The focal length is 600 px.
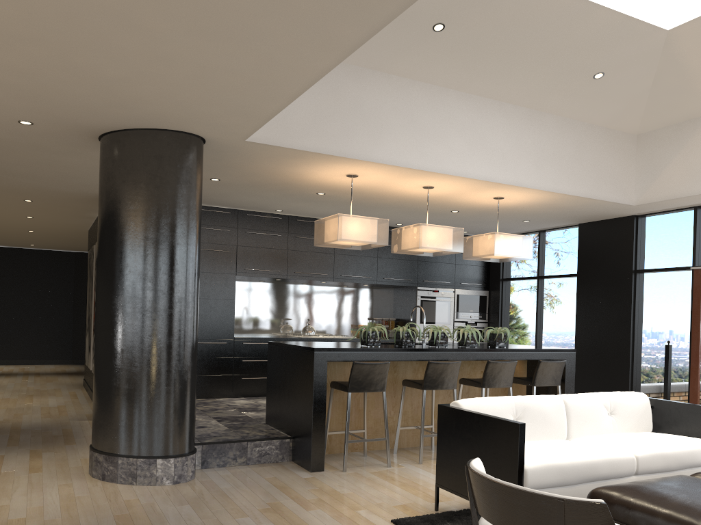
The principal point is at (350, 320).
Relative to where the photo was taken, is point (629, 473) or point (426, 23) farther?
point (426, 23)

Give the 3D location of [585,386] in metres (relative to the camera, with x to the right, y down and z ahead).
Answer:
(3.19, 0.90, 8.19)

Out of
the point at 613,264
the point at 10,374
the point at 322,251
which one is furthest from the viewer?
the point at 10,374

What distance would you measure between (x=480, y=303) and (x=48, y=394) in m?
6.99

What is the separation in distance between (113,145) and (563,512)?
13.6 feet

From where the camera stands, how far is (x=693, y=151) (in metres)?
6.39

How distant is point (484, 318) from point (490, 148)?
435 centimetres

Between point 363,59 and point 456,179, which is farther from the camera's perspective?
point 456,179

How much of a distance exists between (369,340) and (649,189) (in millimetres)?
3799

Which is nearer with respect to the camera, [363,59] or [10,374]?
[363,59]

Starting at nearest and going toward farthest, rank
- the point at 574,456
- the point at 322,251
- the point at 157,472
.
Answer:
1. the point at 574,456
2. the point at 157,472
3. the point at 322,251

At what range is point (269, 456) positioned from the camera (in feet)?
17.9

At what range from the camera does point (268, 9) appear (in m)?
2.77

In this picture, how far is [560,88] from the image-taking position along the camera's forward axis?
5952 mm

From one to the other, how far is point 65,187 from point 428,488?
5.30 meters

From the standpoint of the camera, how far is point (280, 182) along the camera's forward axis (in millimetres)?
6365

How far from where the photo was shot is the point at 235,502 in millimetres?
4291

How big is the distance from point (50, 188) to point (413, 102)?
434cm

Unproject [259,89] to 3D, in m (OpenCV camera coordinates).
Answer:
(-0.56, -1.44, 3.76)

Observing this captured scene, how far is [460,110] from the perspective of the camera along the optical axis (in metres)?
5.84

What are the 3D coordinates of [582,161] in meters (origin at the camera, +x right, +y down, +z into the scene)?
(2.53, -1.74, 6.60)

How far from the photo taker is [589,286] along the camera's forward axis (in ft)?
26.8

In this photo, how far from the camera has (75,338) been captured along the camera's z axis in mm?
14630
